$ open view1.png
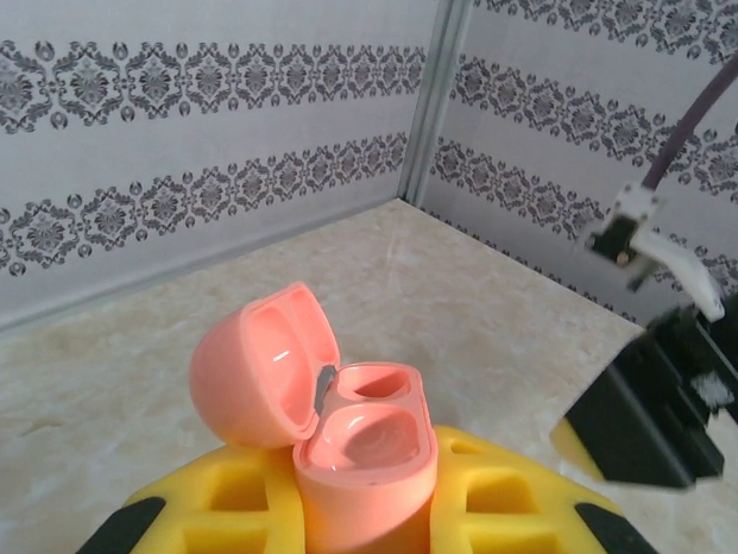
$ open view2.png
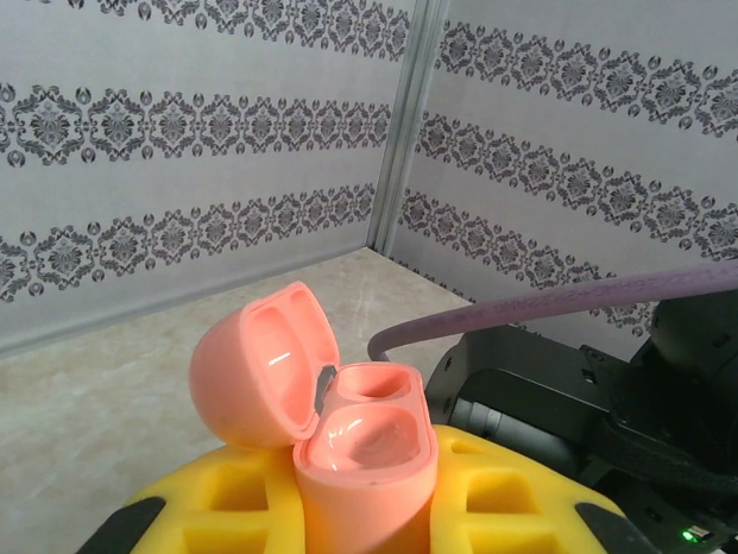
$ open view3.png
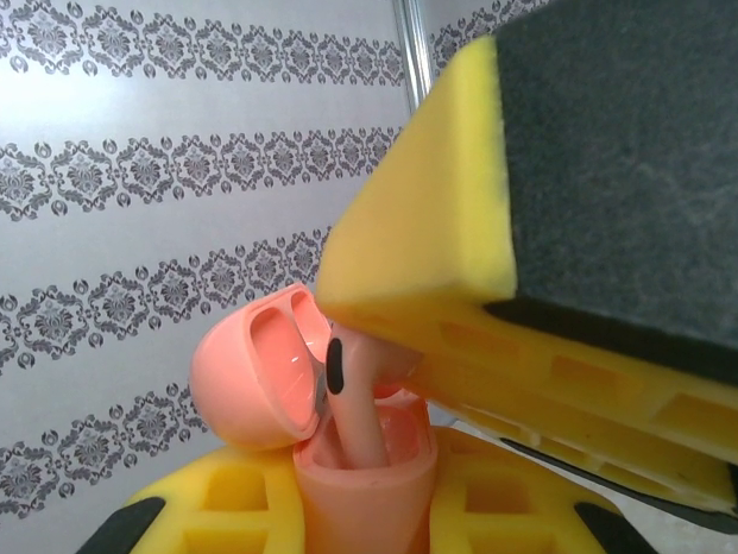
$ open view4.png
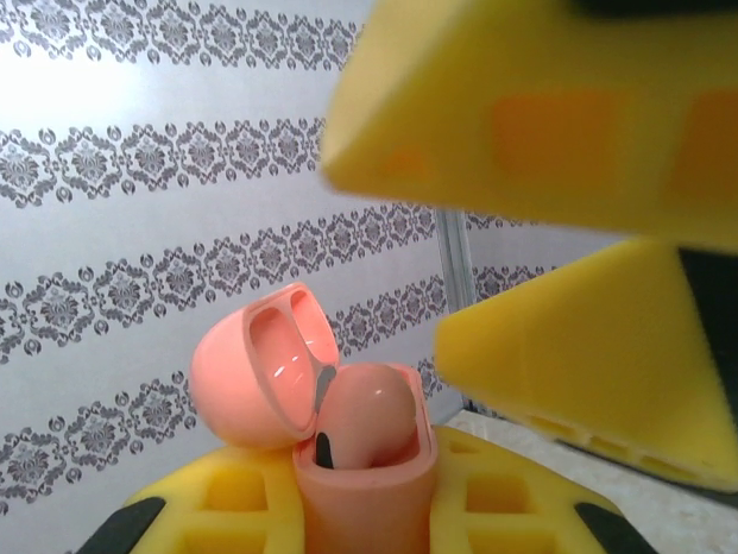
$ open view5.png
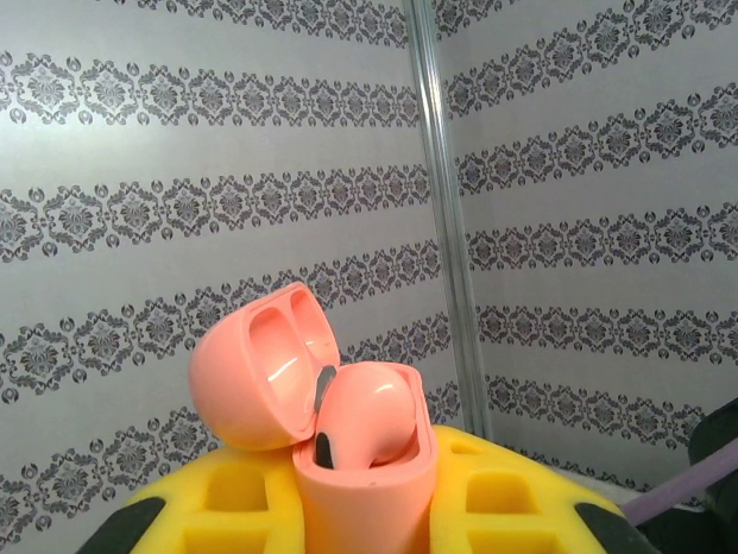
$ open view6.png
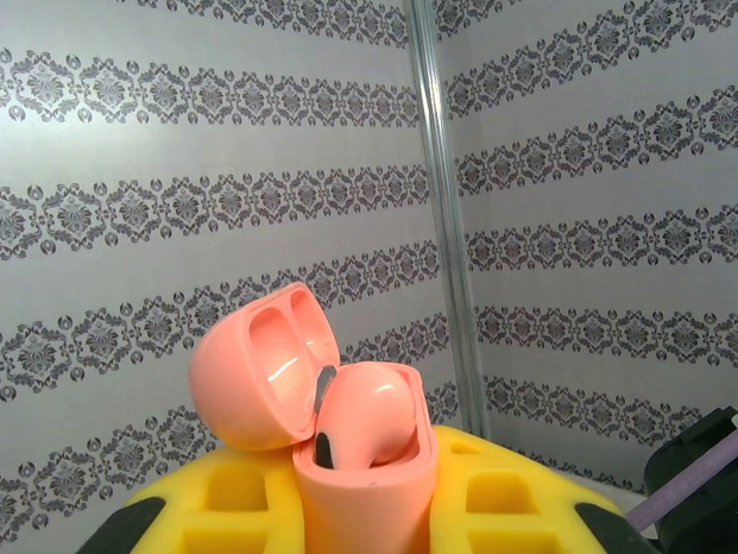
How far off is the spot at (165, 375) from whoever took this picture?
54.4 cm
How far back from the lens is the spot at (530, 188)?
73.7 cm
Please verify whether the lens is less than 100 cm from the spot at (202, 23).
yes
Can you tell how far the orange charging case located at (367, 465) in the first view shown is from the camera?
6.9 cm
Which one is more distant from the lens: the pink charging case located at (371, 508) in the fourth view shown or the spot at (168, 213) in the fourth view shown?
the spot at (168, 213) in the fourth view shown
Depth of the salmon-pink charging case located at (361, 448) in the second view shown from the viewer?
7.4 cm
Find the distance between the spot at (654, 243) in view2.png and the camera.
60.2 cm
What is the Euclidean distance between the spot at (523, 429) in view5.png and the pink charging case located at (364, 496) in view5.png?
86.1 cm
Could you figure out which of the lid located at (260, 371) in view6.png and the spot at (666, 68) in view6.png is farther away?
the spot at (666, 68) in view6.png
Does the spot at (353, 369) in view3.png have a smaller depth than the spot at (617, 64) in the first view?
yes
